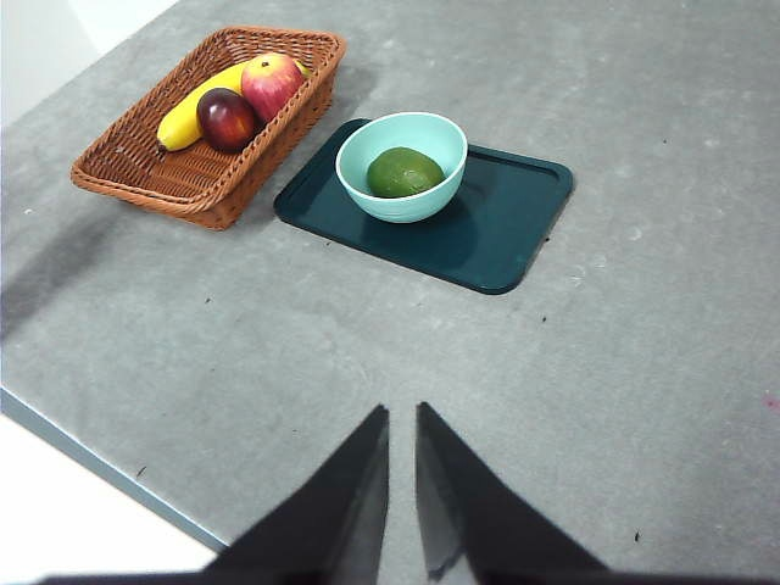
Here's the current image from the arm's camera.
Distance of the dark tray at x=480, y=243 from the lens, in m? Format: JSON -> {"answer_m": 0.489}
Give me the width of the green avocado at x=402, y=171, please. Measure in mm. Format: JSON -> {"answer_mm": 63}
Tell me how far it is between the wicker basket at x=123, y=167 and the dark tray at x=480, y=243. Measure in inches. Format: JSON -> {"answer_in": 15.6}
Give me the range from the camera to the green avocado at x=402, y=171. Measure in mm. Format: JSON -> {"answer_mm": 490}
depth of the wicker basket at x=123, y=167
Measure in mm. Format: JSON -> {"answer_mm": 596}
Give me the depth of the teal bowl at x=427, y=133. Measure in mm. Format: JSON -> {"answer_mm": 520}
